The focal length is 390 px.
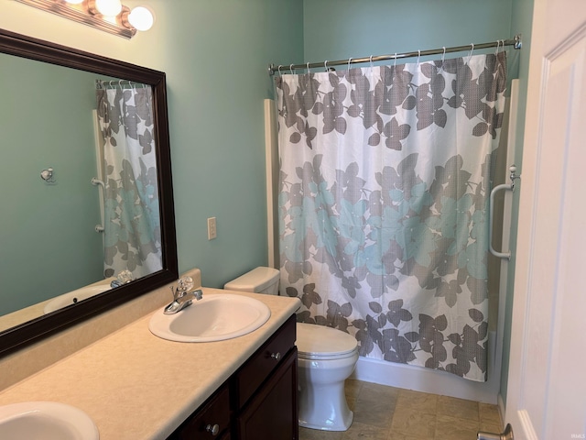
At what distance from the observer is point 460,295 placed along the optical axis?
2262 mm

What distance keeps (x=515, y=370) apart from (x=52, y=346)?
1252 millimetres

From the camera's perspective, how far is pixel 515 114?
2.07 metres

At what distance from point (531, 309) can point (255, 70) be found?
2.08m

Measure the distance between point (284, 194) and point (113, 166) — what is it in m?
1.27

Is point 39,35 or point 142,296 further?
point 142,296

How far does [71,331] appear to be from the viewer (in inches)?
48.9

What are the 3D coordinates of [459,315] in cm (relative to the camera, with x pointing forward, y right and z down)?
(228, 98, 56)

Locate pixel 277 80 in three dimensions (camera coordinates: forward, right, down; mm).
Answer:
(2471, -96, -890)

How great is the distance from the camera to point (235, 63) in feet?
7.04

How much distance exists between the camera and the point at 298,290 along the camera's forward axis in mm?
2623

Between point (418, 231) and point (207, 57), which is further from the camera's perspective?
point (418, 231)

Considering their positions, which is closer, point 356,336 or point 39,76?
point 39,76

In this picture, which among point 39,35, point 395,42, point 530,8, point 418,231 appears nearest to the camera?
point 39,35

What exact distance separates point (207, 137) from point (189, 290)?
0.75 meters

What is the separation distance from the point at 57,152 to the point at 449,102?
6.25 feet

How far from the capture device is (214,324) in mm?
1683

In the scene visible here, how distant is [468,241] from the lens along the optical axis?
2.20 metres

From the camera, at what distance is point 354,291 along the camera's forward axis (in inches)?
98.1

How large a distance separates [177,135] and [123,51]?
1.31ft

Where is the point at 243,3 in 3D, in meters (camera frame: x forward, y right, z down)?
(2.18, -0.28, -1.22)

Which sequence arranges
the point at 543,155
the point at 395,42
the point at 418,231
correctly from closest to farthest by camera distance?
the point at 543,155
the point at 418,231
the point at 395,42

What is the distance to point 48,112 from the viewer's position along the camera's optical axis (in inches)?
46.9
